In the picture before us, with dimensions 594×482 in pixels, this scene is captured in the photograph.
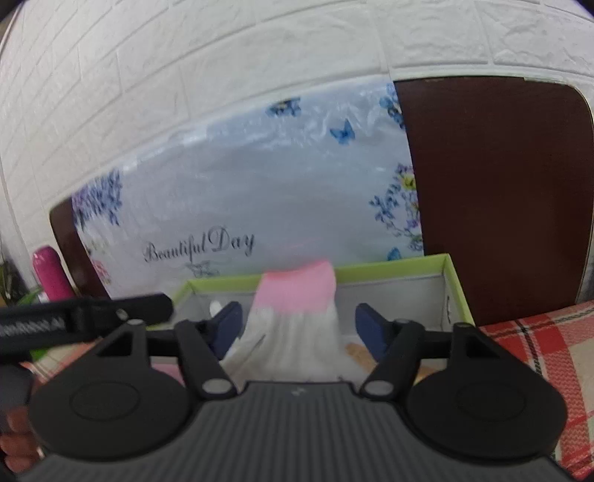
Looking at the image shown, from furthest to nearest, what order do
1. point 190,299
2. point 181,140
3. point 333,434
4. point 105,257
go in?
point 105,257 > point 190,299 > point 181,140 > point 333,434

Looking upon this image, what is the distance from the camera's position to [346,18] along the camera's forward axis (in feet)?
0.59

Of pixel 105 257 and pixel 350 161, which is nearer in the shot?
pixel 350 161

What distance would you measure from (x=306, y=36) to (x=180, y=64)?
0.14 m

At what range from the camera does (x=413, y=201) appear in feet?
0.70

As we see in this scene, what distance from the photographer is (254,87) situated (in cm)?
22.9

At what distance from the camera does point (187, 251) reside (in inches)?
11.80

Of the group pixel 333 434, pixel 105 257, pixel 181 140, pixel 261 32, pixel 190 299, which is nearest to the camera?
pixel 333 434

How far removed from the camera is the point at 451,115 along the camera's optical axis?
177mm

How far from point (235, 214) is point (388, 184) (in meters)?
0.14

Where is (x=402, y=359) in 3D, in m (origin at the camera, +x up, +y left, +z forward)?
(-0.033, -0.029, 0.068)

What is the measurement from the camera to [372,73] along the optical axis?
199mm

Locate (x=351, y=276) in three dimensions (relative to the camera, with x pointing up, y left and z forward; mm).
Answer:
(-33, -48, 243)

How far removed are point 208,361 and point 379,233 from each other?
19.3 cm

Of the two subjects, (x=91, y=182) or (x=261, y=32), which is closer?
(x=261, y=32)

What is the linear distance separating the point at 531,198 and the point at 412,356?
217 mm

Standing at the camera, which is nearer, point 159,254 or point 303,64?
point 303,64

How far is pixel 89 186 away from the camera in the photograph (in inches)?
12.46

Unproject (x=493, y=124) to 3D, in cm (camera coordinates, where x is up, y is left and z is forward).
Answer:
(9.4, -15.9, 16.7)

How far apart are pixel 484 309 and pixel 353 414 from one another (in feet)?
0.85

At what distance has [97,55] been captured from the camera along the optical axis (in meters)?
0.24

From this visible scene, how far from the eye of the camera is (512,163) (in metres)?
0.17

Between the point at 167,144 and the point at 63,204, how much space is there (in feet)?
0.99
